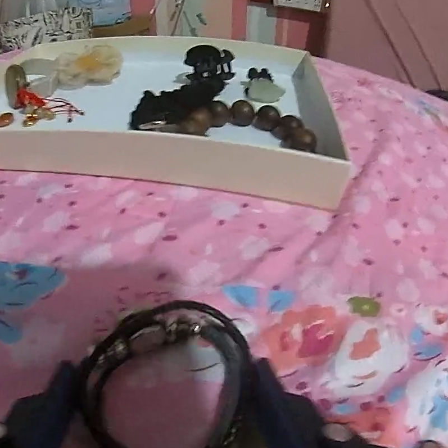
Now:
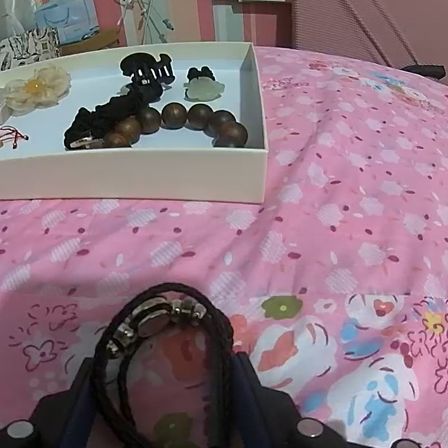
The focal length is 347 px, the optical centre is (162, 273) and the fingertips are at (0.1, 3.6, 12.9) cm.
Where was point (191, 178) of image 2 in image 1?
[273, 177]
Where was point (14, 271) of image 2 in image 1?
[92, 248]
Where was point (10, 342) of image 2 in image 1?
[97, 326]
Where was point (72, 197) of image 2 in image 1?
[147, 179]
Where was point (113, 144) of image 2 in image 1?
[188, 131]
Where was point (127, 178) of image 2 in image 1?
[212, 168]
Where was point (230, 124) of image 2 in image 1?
[303, 131]
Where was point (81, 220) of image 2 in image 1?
[161, 204]
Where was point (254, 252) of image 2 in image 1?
[337, 252]
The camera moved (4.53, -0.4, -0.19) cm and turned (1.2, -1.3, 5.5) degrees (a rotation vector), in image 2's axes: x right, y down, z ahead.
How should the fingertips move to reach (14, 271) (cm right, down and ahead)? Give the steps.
Match in image 1: (92, 248)
Lens distortion: too large to triangulate
Depth ≈ 16.8 cm
Right of the camera ≈ -7.6 cm
Down from the camera ≈ -0.1 cm
Offset = (right, down, depth) - fingertips = (-7.6, -0.1, 16.8) - (0.1, 3.6, 12.9) = (-7.7, -3.7, 3.9) cm
If I closed now, would that point be between the fingertips? no
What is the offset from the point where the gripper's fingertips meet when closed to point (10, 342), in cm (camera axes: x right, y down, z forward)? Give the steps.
Match in image 1: (97, 326)
Lens distortion: too large to triangulate
Depth ≈ 14.0 cm
Right of the camera ≈ -6.7 cm
Down from the camera ≈ 3.0 cm
Offset = (right, down, depth) - fingertips = (-6.7, 3.0, 14.0) - (0.1, 3.6, 12.9) = (-6.8, -0.6, 1.1) cm
If I closed now, would that point be between the fingertips? no
